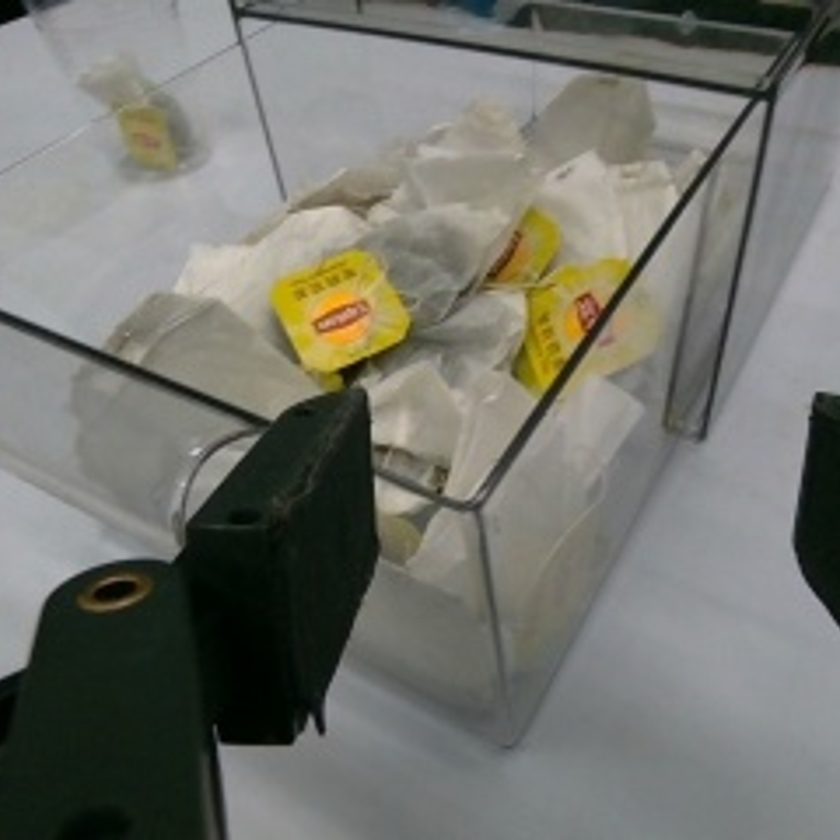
Query: Width of the yellow tag seen at (337, 306) please.
Result: around 27 mm
Query: What's the distance between the yellow tag seen at (337, 306) and the box seen at (33, 271)?
Result: around 82 mm
